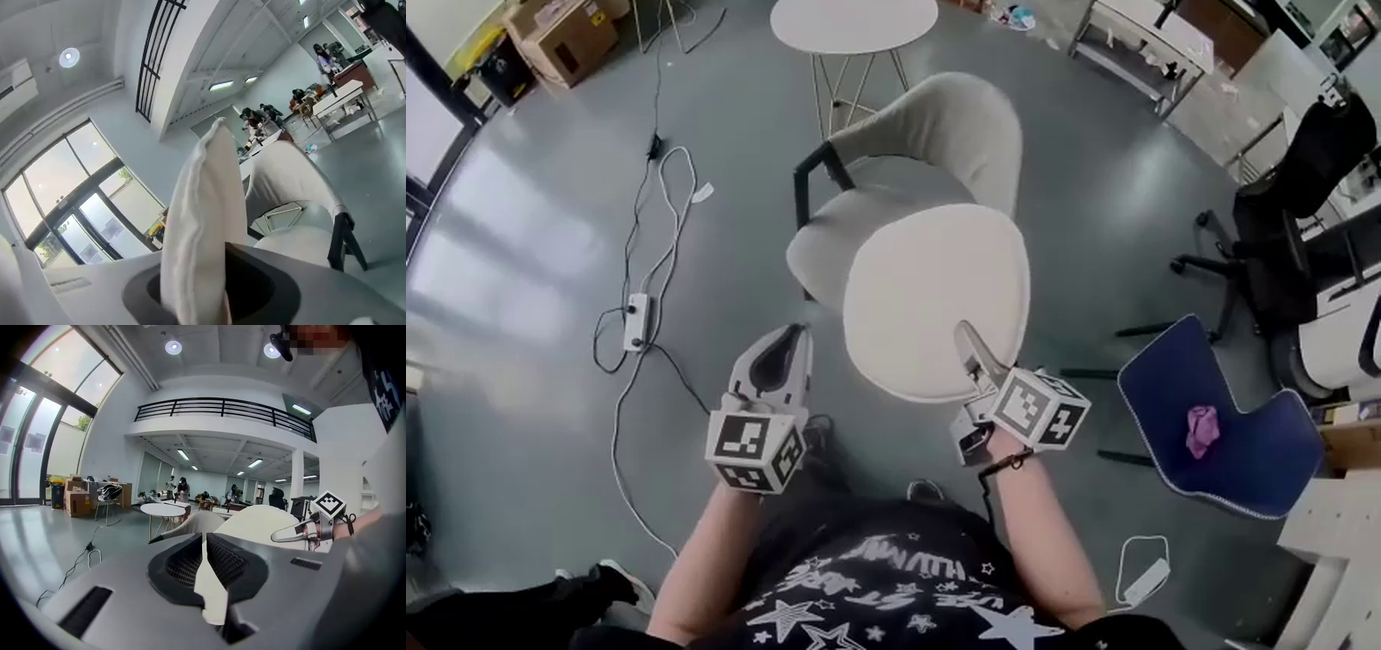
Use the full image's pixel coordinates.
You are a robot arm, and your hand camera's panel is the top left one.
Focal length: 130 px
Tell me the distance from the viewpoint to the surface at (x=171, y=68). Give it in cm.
~222.6 cm

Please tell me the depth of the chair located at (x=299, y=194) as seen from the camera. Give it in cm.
~44.5 cm

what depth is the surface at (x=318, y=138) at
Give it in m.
~2.124 m

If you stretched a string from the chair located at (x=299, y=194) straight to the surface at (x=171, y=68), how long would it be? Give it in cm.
~274.6 cm

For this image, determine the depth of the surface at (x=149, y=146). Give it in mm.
~3806 mm

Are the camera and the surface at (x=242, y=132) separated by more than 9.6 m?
No

